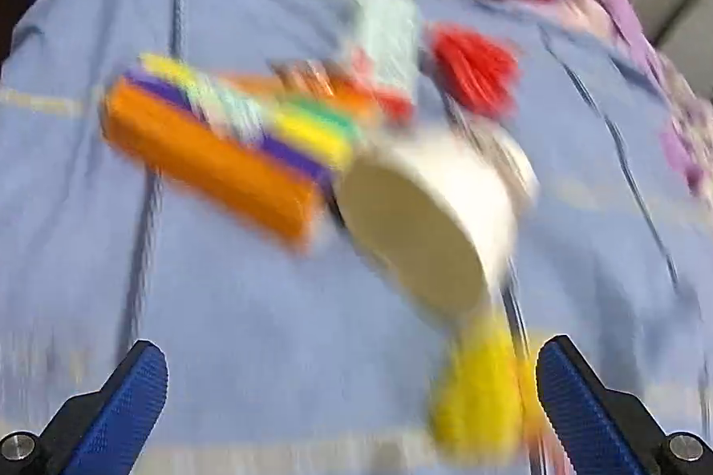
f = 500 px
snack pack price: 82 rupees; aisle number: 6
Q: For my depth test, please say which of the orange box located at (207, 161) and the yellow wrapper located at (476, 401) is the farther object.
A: the orange box
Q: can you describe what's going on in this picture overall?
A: it's a blurry view from a gripper looking down at a blue cloth with dark stripes. a handful of colorful items are grouped on it, including a white cup, an orange, purple and yellow package, and some red and yellow things. the two gripper fingers with blue pads show at the bottom corners.
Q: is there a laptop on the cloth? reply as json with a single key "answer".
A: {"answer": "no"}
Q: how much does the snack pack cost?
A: 82 rupees
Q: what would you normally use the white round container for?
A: it's normally used for holding a drink.
